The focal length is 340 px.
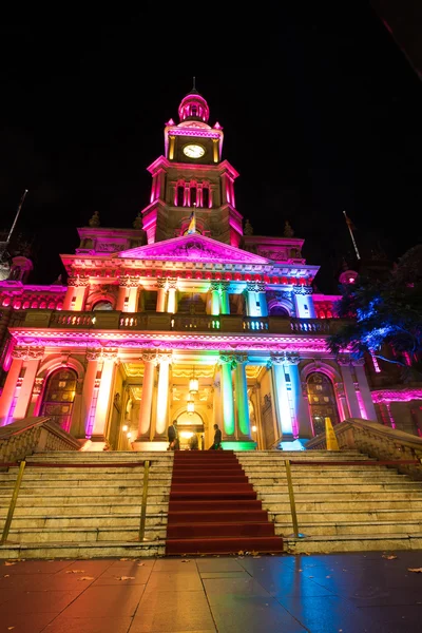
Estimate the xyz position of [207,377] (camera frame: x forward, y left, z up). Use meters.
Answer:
(24.20, 0.26, -4.30)

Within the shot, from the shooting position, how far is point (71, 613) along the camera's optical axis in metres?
3.20

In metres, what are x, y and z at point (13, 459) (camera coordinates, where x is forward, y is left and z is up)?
(10.23, 5.93, -4.28)

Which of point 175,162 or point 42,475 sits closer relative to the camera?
point 42,475

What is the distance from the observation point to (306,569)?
4.70m

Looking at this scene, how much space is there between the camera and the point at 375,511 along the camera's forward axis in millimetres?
7332

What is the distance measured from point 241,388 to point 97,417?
812 centimetres

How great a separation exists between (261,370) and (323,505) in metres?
15.8

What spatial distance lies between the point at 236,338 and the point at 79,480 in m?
13.3

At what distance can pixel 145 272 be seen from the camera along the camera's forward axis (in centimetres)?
2425

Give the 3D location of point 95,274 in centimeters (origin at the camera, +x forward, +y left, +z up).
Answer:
(2469, 836, 302)

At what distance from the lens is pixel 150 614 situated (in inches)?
124

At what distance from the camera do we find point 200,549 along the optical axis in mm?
6004

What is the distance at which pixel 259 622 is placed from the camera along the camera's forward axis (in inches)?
116

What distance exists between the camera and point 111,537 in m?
6.30

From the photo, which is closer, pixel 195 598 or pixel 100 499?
pixel 195 598

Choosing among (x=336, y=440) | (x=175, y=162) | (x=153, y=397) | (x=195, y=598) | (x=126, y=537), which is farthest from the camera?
(x=175, y=162)

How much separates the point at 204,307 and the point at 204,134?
21.9 meters

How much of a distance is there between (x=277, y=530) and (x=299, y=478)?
2753mm

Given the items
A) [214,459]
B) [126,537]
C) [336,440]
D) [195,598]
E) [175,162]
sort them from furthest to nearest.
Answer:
[175,162] → [336,440] → [214,459] → [126,537] → [195,598]

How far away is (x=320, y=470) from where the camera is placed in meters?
10.0

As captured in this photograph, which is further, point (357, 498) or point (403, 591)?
point (357, 498)

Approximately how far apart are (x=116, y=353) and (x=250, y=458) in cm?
1129
